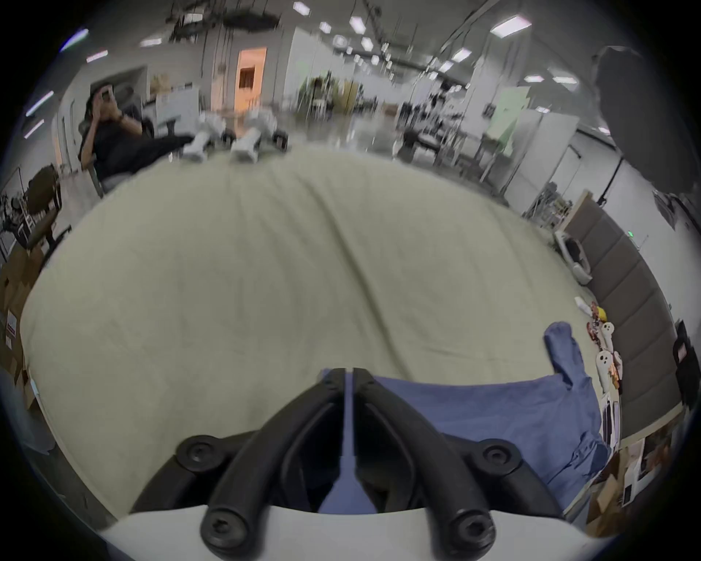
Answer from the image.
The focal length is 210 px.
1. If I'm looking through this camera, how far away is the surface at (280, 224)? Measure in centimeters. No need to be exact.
33
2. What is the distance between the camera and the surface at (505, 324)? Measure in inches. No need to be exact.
12
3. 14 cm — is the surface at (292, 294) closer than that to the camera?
No.
